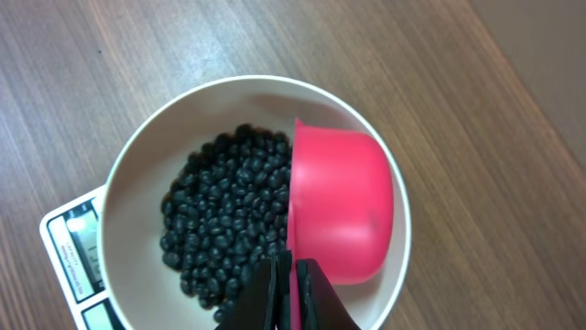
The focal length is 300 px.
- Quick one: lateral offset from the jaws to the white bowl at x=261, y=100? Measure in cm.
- 1.9 centimetres left
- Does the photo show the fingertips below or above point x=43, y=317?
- above
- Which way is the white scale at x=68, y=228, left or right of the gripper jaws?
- left
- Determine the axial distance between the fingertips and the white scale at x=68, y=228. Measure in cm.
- 11.2 centimetres
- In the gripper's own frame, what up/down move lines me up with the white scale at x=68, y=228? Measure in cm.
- 6.8 centimetres down
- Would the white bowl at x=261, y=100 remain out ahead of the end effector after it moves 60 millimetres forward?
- yes
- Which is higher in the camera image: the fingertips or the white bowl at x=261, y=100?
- the white bowl at x=261, y=100
